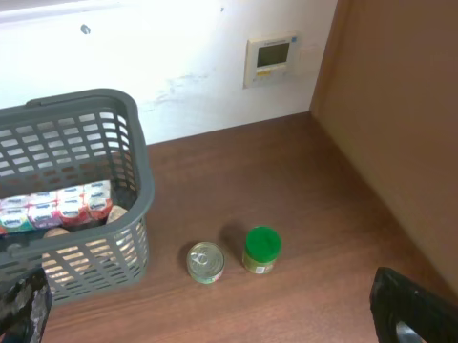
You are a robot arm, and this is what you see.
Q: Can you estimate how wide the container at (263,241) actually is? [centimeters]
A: 6.2 cm.
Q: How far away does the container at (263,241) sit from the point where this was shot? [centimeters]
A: 57.9 cm.
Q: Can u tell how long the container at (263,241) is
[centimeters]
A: 9.2 cm.
